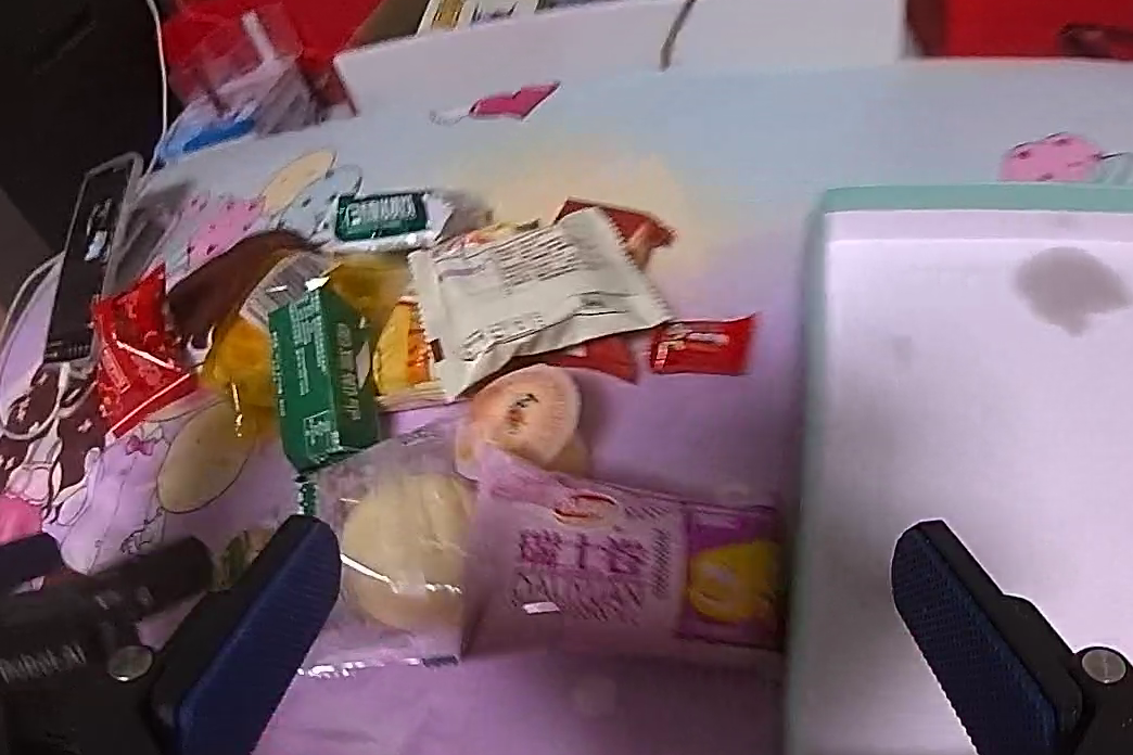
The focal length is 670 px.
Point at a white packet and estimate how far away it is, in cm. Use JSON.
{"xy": [565, 282], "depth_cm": 24.5}
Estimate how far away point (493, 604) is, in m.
0.163
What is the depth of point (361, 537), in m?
0.203
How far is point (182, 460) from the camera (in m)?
0.281
